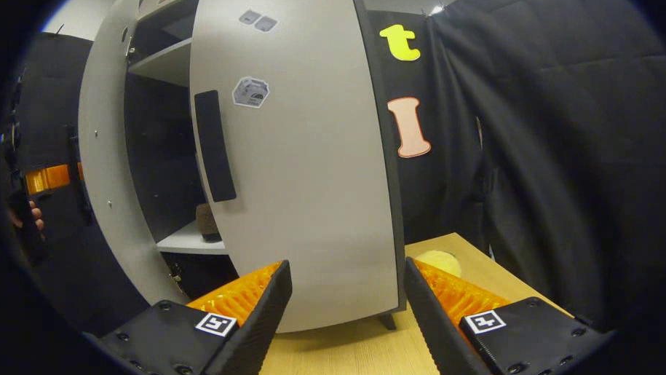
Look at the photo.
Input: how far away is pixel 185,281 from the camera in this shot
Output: 43.7 centimeters
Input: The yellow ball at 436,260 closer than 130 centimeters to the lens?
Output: yes
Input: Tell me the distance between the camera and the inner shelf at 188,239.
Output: 43.8 centimeters
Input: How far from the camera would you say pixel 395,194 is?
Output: 32.9 centimeters
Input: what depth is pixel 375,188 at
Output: 32.0 centimeters
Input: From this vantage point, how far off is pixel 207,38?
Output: 21.3 centimeters
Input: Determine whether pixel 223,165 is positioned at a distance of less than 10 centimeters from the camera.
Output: no
